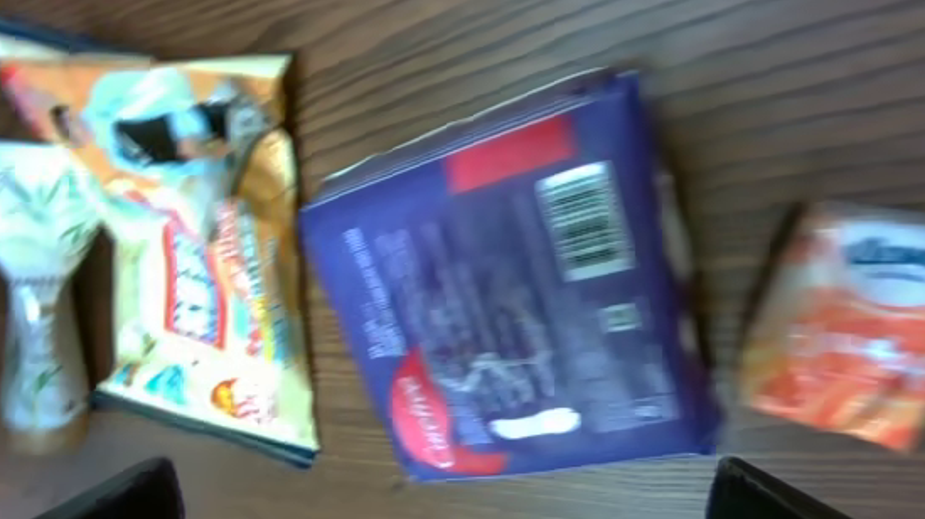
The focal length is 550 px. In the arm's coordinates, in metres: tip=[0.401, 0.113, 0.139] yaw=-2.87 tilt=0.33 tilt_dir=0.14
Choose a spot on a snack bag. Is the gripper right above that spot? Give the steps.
Snack bag: at (871, 309)
Where the gripper would land: (533, 302)
Error right in the picture ≈ 0.099 m
Error up in the picture ≈ 0.001 m
Picture right, in the arm's axes = (cos(yaw), sin(yaw)) = (cos(-2.87), sin(-2.87)) = (-0.963, -0.268)
Picture up, in the arm's axes = (-sin(yaw), cos(yaw)) = (0.268, -0.963)
Move = error right × picture right + error up × picture up = 0.099 × (-0.963, -0.268) + 0.001 × (0.268, -0.963) = (-0.095, -0.027) m
Goal = tip + move = (0.401, 0.113) + (-0.095, -0.027) = (0.306, 0.086) m
Length of the move = √((-0.095)² + (-0.027)²) = 0.099 m
Lined up (within 0.02 m)? 0.099 ≥ 0.02, so no
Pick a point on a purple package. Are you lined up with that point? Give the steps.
Purple package: at (497, 241)
Where the gripper would land: (533, 302)
Error right in the picture ≈ -0.011 m
Error up in the picture ≈ 0.019 m
Picture right, in the arm's axes = (cos(yaw), sin(yaw)) = (cos(-2.87), sin(-2.87)) = (-0.963, -0.268)
Picture up, in the arm's axes = (-sin(yaw), cos(yaw)) = (0.268, -0.963)
Move = error right × picture right + error up × picture up = -0.011 × (-0.963, -0.268) + 0.019 × (0.268, -0.963) = (0.016, -0.015) m
Goal = tip + move = (0.401, 0.113) + (0.016, -0.015) = (0.417, 0.098) m
Length of the move = √(0.016² + (-0.015)²) = 0.022 m
Lined up (within 0.02 m)? 0.022 ≥ 0.02, so no
